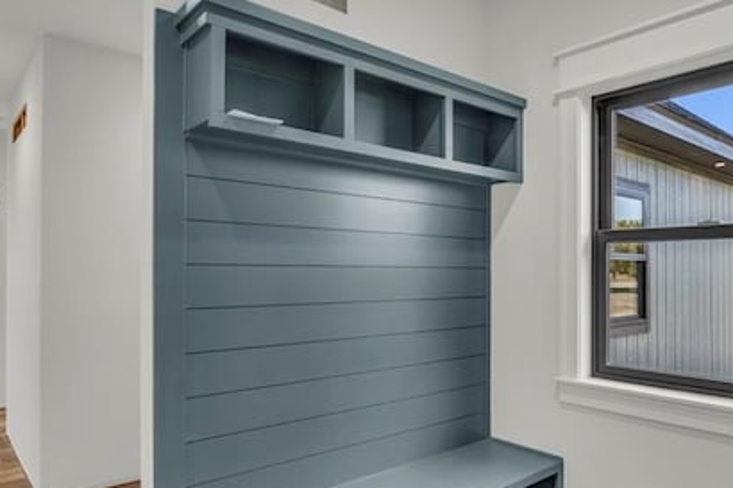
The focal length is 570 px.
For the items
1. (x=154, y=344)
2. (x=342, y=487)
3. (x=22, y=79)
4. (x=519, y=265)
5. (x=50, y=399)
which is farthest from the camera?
(x=22, y=79)

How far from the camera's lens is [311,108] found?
2.10 metres

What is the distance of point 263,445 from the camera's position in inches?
76.4

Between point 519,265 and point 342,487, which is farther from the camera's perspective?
point 519,265

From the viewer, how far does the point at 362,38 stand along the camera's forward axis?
7.58ft

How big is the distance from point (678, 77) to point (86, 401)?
3737 mm

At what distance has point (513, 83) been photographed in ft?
8.60

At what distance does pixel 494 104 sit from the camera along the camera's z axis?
2.42 metres

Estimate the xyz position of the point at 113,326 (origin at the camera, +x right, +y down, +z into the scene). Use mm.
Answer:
(-1669, 551, 3850)

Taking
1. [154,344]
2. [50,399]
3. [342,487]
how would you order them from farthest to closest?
[50,399] → [342,487] → [154,344]

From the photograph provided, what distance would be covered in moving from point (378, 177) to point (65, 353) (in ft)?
8.31

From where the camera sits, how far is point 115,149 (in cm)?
387

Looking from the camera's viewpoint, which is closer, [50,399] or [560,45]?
[560,45]

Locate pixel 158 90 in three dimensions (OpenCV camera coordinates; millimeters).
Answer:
(-629, -465, 1790)

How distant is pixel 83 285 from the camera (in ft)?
12.3

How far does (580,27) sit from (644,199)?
77 cm

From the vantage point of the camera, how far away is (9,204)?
4.79 m

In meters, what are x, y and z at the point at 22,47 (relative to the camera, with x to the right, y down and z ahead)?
(-2.23, -1.27, 3.89)

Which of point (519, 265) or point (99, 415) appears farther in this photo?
point (99, 415)

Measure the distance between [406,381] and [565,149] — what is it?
3.88 ft

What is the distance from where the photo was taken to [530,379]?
2.50m

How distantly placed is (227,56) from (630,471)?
212 cm

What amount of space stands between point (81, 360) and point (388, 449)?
237cm
